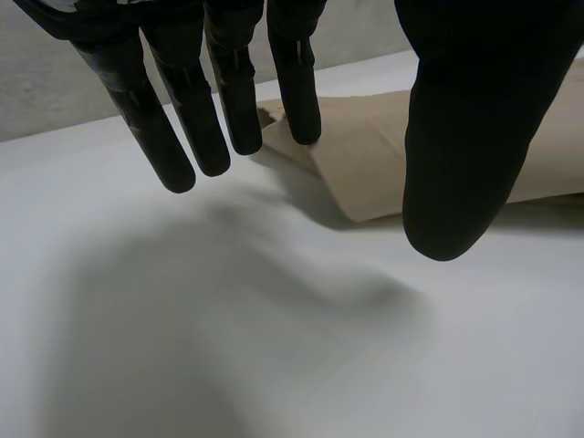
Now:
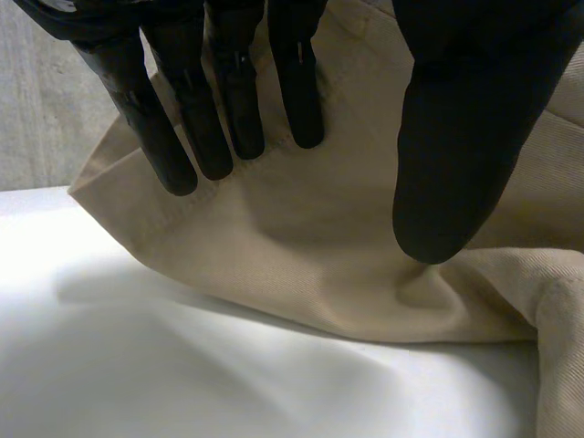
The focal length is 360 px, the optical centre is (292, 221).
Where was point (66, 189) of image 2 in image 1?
hidden
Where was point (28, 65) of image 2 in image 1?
out of view
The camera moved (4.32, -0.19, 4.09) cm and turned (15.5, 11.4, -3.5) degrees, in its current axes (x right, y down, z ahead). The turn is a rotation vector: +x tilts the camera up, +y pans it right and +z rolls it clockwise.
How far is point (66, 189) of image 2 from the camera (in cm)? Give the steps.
Same point in image 1: hidden, so can't triangulate
Depth ≈ 46.2 cm
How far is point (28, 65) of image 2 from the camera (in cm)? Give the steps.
Same point in image 1: out of view, so can't triangulate
Depth ≈ 43.0 cm
